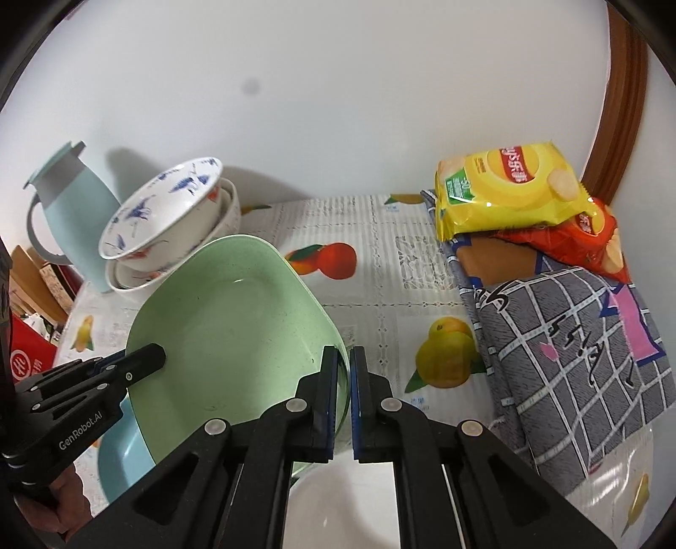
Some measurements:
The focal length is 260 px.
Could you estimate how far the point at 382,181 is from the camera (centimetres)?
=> 34.1 centimetres
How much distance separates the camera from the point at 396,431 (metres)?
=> 0.067 metres
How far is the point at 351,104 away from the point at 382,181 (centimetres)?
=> 11.8 centimetres
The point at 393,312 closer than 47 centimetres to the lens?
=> yes
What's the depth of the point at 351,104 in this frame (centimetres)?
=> 25.7 centimetres
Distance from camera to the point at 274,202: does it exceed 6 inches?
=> yes
